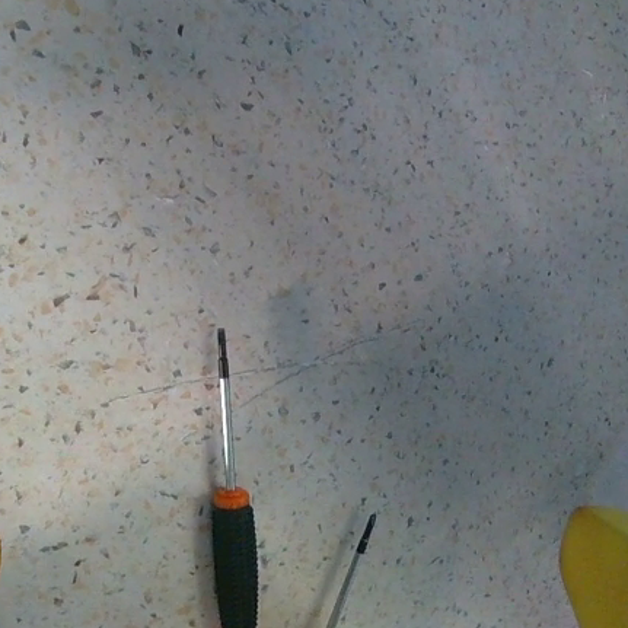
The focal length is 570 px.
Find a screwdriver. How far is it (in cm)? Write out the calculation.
Location: (232, 510)
Edges: (214, 503), (250, 502)
Apparent size = √((250 − 214)² + (503 − 502)²) = 36 px
True size ≈ 1.1 cm
Depth = focal length × true size / apparent size = 570 × 1.1 / 36 = 17.4 cm
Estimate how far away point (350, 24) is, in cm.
19.3
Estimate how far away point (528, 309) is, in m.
0.254
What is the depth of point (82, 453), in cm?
15.7
